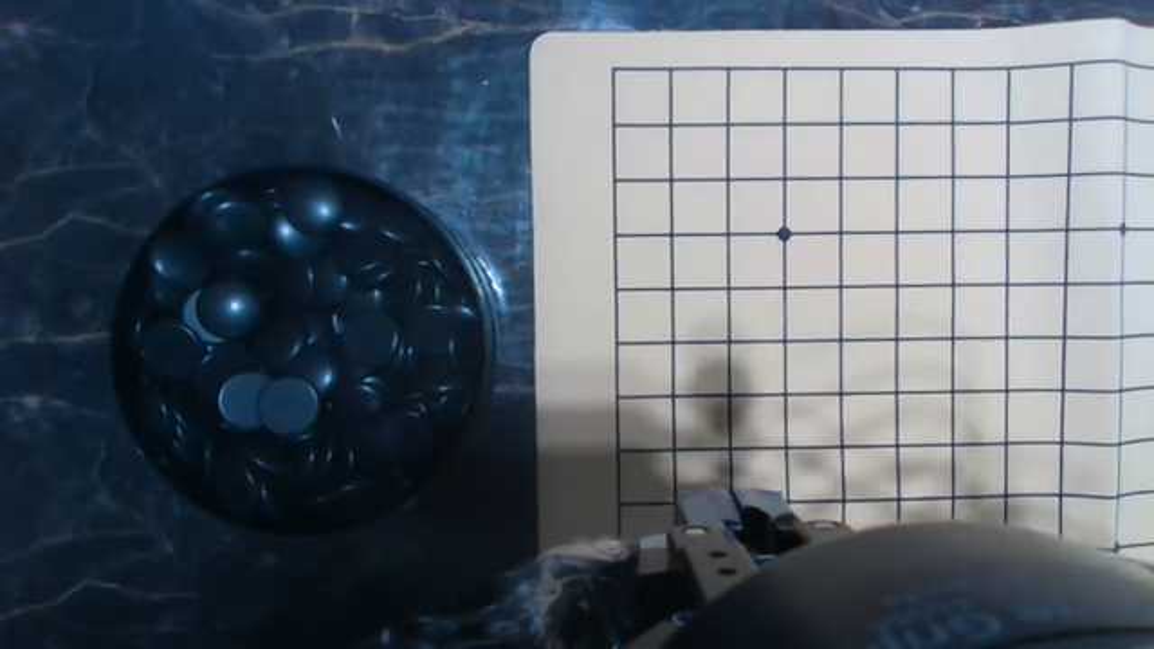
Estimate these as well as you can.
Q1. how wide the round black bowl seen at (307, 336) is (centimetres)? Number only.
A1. 12.7

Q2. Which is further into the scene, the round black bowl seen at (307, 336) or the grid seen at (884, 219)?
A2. grid

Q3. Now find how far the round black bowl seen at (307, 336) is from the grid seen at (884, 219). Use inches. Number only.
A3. 9.3

